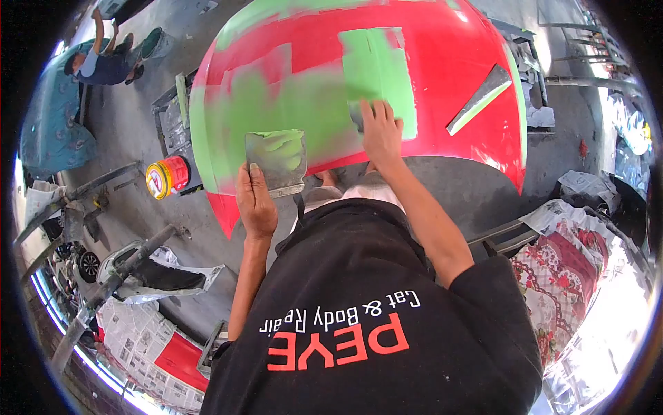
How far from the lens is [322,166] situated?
0.58 meters

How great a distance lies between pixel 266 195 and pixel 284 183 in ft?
0.17

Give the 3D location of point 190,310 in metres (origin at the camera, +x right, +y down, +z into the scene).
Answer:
(-2.058, 1.378, 2.208)

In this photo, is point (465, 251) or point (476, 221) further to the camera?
point (476, 221)

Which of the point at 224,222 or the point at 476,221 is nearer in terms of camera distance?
the point at 224,222

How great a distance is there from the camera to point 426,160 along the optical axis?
1.32 meters

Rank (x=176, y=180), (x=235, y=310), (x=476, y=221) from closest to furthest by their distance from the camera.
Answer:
(x=235, y=310) < (x=176, y=180) < (x=476, y=221)

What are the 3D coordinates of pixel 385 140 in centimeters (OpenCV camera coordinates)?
(10.1, -15.3, 42.7)

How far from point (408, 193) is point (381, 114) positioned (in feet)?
0.60

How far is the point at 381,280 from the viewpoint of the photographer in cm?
26.3

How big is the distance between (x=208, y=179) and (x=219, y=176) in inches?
3.02

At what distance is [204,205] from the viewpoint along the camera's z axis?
5.477 feet

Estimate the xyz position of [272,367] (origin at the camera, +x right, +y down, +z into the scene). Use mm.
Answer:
(-70, 166, 175)

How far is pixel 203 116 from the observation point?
22.25 inches

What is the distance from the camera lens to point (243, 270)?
1.147 feet

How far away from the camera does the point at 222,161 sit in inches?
25.11

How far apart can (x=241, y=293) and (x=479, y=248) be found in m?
1.29

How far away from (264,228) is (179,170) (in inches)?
24.39

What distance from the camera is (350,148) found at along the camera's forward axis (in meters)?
0.56

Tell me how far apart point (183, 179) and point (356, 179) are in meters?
1.05

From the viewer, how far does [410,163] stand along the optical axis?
1348 millimetres

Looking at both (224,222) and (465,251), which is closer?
(465,251)

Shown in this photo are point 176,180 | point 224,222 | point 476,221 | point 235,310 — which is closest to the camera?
point 235,310
